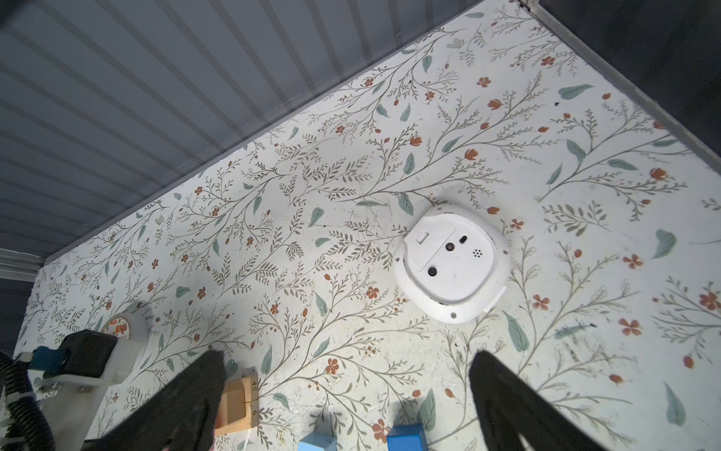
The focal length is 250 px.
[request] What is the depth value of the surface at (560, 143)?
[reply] Approximately 284 millimetres.
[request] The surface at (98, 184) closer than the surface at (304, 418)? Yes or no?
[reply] No.
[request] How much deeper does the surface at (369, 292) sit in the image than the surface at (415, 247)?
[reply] Approximately 43 millimetres.
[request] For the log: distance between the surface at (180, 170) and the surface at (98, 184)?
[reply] Approximately 159 millimetres.
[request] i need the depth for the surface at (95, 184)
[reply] Approximately 521 millimetres.
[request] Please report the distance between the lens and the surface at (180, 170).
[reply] Approximately 553 millimetres.
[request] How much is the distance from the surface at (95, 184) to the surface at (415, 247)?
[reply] Approximately 652 millimetres.
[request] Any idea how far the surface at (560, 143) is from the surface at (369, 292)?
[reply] Approximately 270 millimetres.
